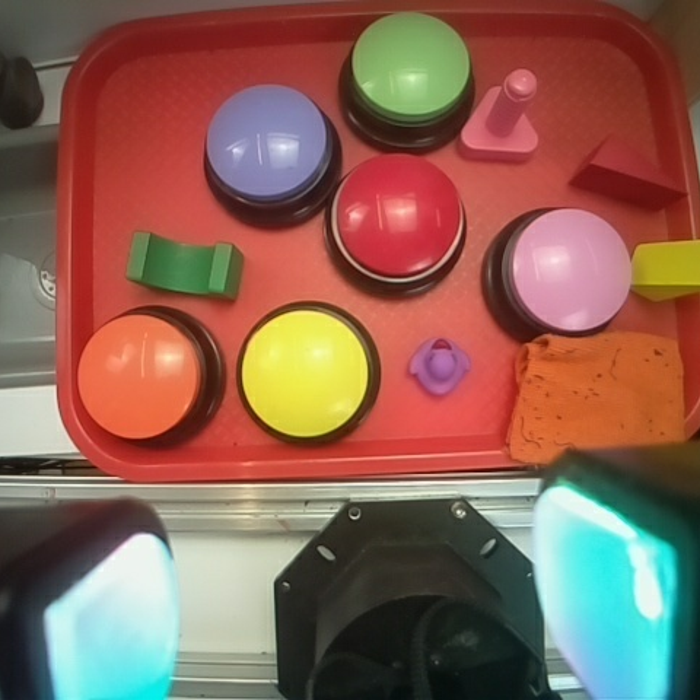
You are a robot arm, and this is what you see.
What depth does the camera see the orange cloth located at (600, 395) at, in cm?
about 27.4 cm
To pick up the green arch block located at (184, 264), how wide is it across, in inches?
about 1.1 in
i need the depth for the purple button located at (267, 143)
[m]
about 0.270 m
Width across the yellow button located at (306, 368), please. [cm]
about 7.9 cm
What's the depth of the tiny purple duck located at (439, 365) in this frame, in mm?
about 278 mm
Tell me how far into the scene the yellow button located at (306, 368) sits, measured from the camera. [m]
about 0.266 m
